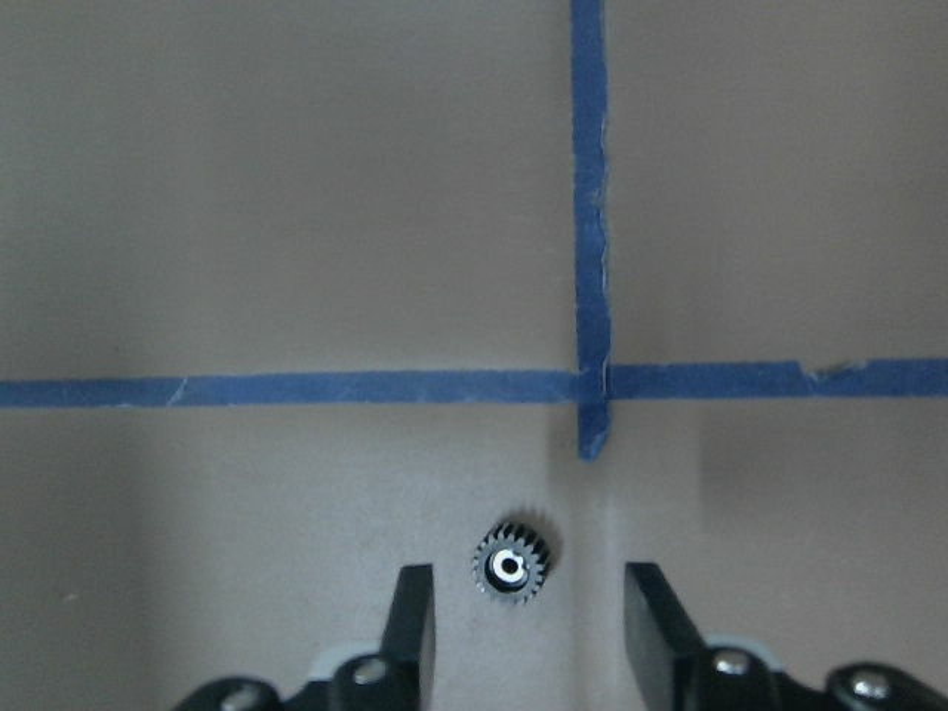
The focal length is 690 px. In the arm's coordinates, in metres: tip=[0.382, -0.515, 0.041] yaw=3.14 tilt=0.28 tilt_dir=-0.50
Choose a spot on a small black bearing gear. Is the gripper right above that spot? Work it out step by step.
Small black bearing gear: at (511, 559)
Spot straight below the gripper: (556, 551)
Offset right in the picture ≈ -0.013 m
Offset up in the picture ≈ -0.002 m
Picture right, in the arm's axes = (cos(yaw), sin(yaw)) = (cos(3.14), sin(3.14)) = (-1.000, 0.002)
Picture up, in the arm's axes = (-sin(yaw), cos(yaw)) = (-0.002, -1.000)
Move = offset right × picture right + offset up × picture up = -0.013 × (-1.000, 0.002) + (-0.002) × (-0.002, -1.000) = (0.013, 0.002) m
Target = tip + move = (0.382, -0.515) + (0.013, 0.002) = (0.395, -0.513) m
Length of the move = √(0.013² + 0.002²) = 0.013 m
Lined up (within 0.02 m)? 0.013 < 0.02, so yes
